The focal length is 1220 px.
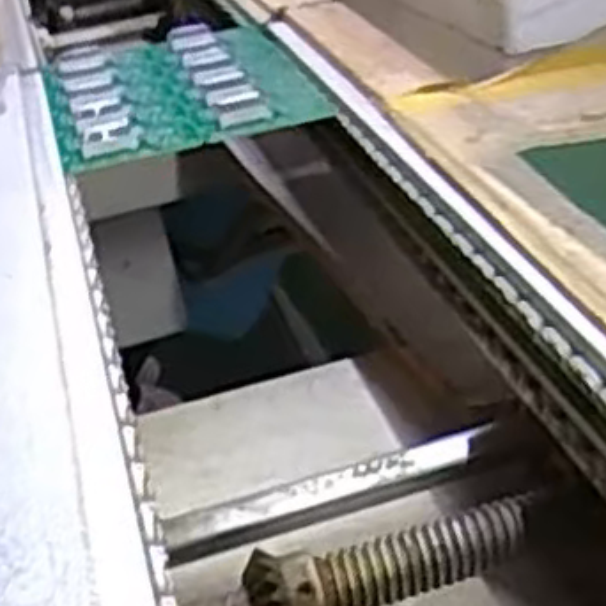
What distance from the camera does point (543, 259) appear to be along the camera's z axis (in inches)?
14.76

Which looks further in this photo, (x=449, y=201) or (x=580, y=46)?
(x=580, y=46)

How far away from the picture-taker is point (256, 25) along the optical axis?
0.750m

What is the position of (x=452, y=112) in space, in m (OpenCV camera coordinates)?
(0.062, -0.079, 0.497)

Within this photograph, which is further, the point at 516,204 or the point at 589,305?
the point at 516,204

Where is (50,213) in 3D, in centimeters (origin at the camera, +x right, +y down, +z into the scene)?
(-9.9, -3.5, 48.5)

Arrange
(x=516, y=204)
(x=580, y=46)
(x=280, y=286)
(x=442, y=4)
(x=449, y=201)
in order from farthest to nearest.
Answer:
(x=280, y=286) > (x=442, y=4) > (x=580, y=46) > (x=449, y=201) > (x=516, y=204)

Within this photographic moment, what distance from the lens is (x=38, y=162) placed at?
21.25 inches

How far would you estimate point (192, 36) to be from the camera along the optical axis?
0.722m

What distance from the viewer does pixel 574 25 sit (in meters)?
0.544

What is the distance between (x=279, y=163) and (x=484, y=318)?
370 millimetres

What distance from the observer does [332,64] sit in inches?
24.65

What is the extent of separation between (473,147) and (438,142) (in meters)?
0.021

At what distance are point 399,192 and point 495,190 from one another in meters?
0.076

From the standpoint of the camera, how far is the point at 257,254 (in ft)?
3.794

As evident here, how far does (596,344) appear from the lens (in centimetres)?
33.0

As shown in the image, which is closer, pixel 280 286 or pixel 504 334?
pixel 504 334

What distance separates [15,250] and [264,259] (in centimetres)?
72.1

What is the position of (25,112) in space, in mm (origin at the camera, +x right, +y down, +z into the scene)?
(-139, -96, 620)

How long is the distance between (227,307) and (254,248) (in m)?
0.088

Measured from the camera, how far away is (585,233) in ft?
1.232

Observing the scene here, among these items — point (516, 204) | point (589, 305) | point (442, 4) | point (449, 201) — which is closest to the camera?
point (589, 305)

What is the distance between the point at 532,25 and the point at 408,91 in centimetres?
6.7
